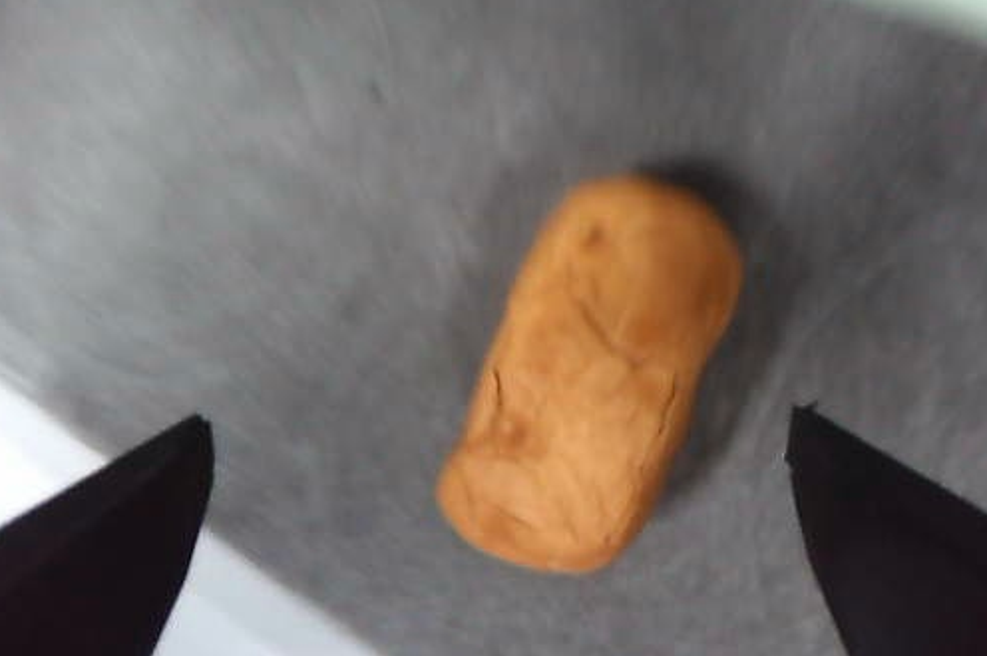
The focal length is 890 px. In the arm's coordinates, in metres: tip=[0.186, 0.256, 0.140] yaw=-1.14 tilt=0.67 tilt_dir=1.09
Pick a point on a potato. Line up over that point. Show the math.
Potato: pixel (593, 372)
Spot straight below the gripper: (643, 414)
Offset right in the image ~ -0.009 m
Offset up in the image ~ 0.009 m
Image right, in the arm's axes = (cos(yaw), sin(yaw)) = (cos(-1.14), sin(-1.14)) = (0.418, -0.909)
Image up, in the arm's axes = (-sin(yaw), cos(yaw)) = (0.909, 0.418)
Move = offset right * image right + offset up * image up = -0.009 * (0.418, -0.909) + 0.009 * (0.909, 0.418) = (0.004, 0.012) m
Target = tip + move = (0.186, 0.256) + (0.004, 0.012) = (0.190, 0.268) m
Length of the move = sqrt(0.004**2 + 0.012**2) = 0.013 m
Lined up to begin with (within 0.02 m)? 0.013 < 0.02, so yes
